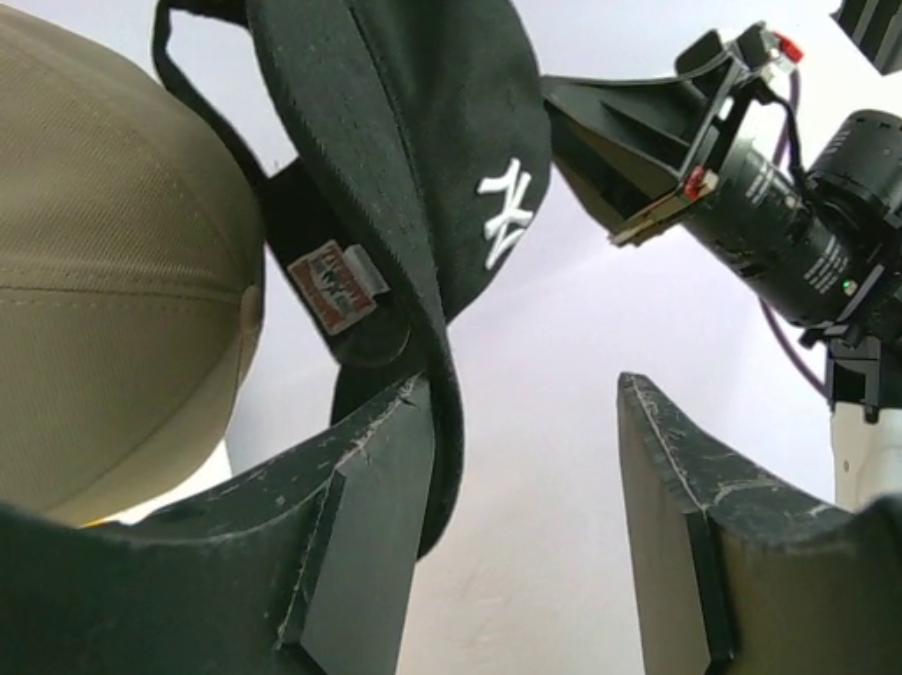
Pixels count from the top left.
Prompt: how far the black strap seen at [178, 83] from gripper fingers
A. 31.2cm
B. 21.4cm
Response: B

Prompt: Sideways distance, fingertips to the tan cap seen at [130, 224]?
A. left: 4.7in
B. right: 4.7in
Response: A

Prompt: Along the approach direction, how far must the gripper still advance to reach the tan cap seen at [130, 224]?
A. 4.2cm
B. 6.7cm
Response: B

